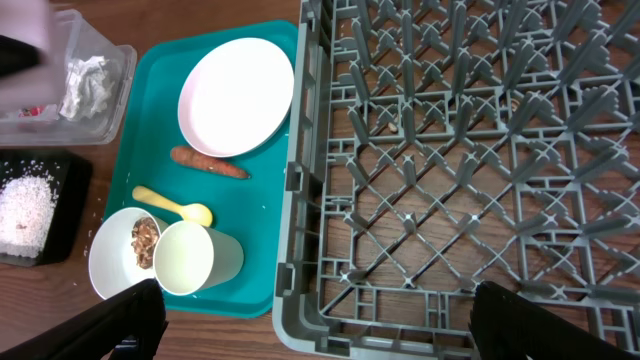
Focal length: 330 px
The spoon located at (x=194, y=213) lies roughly 14.9 inches from the fingertips.
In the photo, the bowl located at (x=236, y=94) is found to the left of the gripper.
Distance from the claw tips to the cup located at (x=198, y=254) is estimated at 11.2 inches.
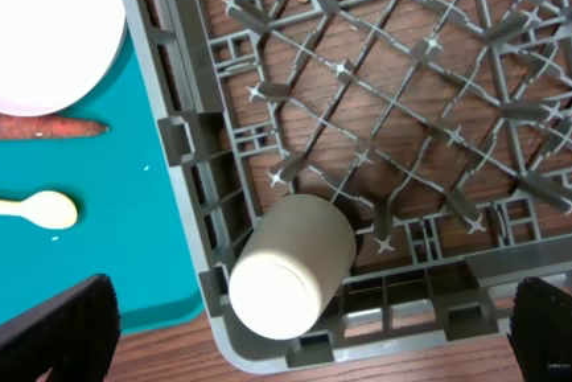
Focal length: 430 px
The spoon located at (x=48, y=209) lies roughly 13.9 inches from the fingertips.
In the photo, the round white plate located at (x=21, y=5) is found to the left of the gripper.
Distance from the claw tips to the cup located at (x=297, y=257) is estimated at 6.1 inches.
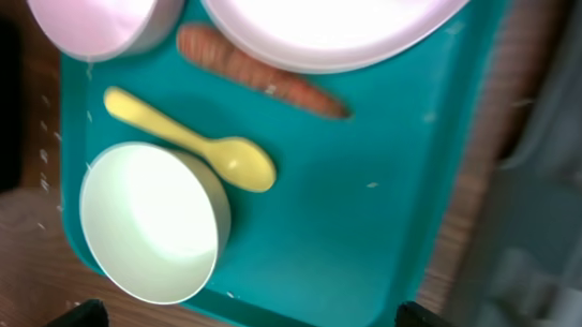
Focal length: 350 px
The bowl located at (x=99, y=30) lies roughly 10.4 inches from the fingertips.
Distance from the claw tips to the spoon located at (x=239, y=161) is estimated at 6.4 inches.
